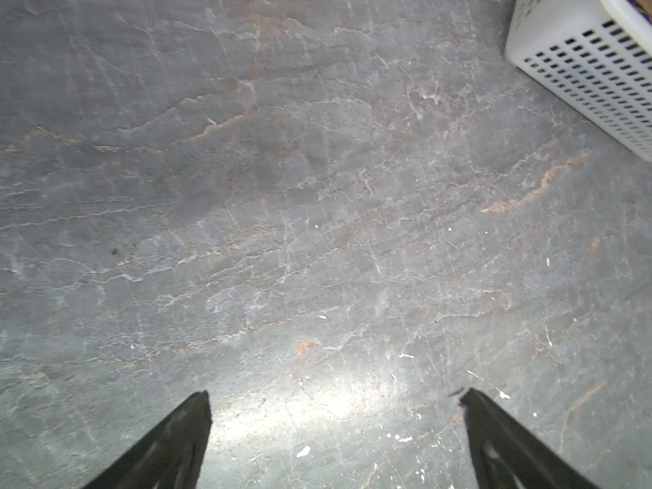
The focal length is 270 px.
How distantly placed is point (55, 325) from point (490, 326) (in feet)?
1.183

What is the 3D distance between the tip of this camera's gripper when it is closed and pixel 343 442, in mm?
177

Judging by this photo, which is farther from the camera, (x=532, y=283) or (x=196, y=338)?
(x=532, y=283)

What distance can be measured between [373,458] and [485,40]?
0.398 metres

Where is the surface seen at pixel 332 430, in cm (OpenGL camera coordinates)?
(0.6, -14.8, -23.2)

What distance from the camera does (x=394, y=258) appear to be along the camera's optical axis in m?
0.248

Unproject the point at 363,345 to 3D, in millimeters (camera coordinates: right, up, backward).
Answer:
(33, -84, -239)

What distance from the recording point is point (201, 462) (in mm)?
90

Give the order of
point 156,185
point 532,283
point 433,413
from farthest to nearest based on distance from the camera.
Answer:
point 532,283
point 433,413
point 156,185

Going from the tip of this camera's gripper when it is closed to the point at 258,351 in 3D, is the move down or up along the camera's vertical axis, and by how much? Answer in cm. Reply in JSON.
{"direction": "down", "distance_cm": 2.7}

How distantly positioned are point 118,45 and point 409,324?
29.7cm

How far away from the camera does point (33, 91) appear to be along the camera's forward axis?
6.89 inches

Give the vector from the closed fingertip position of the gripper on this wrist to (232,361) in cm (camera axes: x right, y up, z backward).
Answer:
(-7.4, -3.2, -11.4)

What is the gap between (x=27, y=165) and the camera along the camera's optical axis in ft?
0.572

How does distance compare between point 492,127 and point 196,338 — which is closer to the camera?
point 196,338

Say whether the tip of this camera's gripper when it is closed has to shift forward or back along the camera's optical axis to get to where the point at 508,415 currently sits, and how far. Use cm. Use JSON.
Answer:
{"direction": "back", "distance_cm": 1.9}

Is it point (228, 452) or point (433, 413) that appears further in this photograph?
point (433, 413)

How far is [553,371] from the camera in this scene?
308mm

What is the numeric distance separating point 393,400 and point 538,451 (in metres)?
0.205

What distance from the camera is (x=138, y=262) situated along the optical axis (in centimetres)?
19.2

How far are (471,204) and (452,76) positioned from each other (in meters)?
0.119

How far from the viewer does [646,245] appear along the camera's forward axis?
1.176 feet

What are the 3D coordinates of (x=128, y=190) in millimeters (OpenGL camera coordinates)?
(-133, 34, -190)

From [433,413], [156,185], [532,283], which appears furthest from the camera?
[532,283]

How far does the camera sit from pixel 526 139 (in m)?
0.294

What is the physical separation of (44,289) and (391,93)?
290 mm

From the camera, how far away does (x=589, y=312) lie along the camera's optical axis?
0.325 metres
